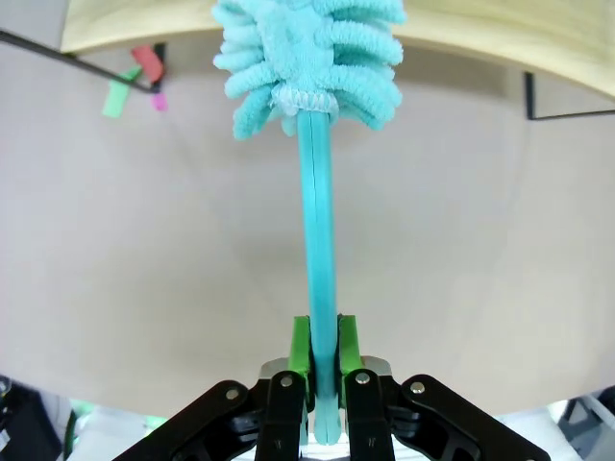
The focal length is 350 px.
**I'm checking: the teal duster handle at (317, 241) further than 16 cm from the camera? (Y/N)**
N

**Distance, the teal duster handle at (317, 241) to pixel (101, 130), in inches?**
12.6 in

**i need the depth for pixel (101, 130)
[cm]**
31.0 cm

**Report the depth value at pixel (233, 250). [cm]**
34.3 cm

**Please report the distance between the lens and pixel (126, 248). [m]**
0.339 m

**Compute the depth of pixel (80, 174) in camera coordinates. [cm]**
31.9 cm

